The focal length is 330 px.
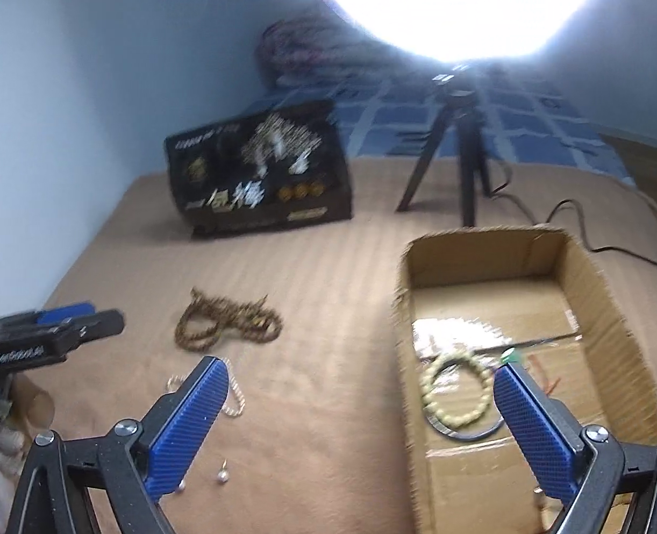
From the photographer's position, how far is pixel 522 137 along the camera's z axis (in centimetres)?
53.5

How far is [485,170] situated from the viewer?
372 millimetres

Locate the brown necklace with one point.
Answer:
(227, 321)

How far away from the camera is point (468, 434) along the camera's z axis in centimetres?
20.6

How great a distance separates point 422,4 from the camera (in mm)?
211

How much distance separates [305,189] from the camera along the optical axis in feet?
1.274

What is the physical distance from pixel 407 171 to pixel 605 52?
149.0 cm

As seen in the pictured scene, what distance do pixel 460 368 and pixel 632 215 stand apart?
0.377 meters

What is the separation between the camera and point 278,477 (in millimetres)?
217

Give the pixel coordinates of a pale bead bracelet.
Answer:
(455, 397)

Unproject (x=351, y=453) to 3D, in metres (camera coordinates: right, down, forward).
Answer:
(0.015, 0.141, 0.221)

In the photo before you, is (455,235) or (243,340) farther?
(243,340)

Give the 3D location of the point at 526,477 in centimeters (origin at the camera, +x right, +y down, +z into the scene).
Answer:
(13.6, 15.2, 16.9)

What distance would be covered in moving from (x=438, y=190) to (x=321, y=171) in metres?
0.169

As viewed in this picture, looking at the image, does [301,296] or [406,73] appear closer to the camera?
[301,296]

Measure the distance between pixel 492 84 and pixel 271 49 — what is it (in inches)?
28.42

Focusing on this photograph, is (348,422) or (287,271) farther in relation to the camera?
(287,271)

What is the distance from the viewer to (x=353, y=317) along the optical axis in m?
0.313

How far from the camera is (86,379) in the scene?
1.018 ft
